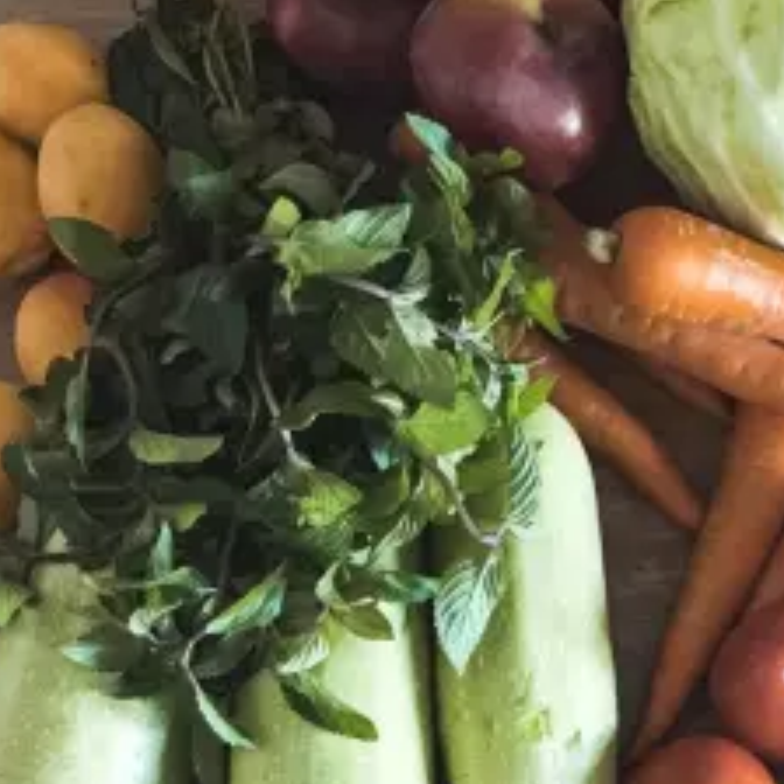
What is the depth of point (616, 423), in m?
0.911
